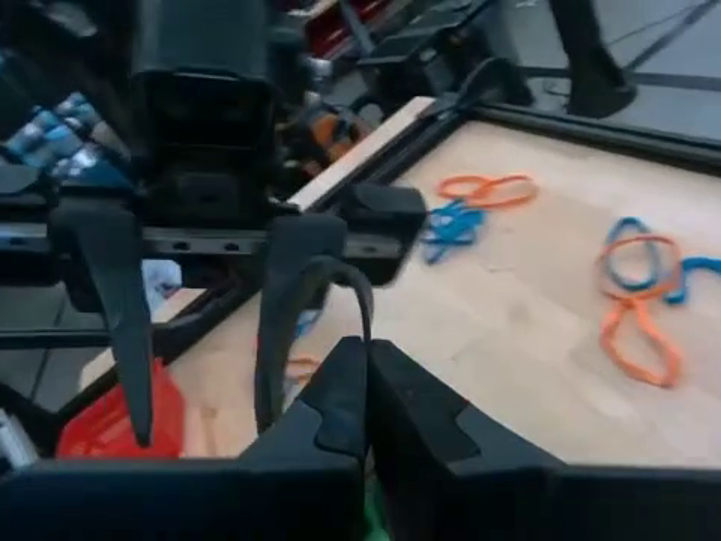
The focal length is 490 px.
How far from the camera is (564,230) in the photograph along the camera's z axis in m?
0.449

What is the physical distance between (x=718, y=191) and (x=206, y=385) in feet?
1.753

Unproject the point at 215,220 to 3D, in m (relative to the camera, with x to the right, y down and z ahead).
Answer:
(-0.058, -0.020, 0.189)

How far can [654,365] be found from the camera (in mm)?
324

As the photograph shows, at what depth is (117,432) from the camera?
0.579 metres

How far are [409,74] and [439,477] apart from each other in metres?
2.056

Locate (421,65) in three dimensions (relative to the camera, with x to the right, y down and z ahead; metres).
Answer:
(0.228, -0.787, 1.886)

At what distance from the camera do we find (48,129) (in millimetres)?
2370

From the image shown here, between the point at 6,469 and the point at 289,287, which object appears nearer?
the point at 289,287

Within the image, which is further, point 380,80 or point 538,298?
point 380,80

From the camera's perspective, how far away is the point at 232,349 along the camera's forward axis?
23.58 inches

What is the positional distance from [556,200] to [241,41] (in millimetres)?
396

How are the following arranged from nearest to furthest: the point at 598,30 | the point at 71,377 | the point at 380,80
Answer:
the point at 598,30 → the point at 380,80 → the point at 71,377

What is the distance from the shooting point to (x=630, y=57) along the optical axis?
219.6 centimetres

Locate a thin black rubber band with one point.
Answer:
(365, 298)

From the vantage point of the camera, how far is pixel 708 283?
1.133ft

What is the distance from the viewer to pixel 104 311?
155 millimetres

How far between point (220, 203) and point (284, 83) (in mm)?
52
